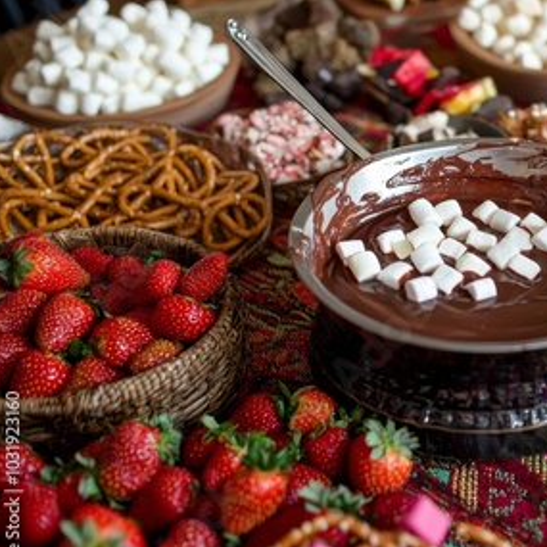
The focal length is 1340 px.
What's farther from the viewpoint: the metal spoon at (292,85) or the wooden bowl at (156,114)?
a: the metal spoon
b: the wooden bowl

b

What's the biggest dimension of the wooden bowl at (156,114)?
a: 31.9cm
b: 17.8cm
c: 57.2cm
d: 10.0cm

b

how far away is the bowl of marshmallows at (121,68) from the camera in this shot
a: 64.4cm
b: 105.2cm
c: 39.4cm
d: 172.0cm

b

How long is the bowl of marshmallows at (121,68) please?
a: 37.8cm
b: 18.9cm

b

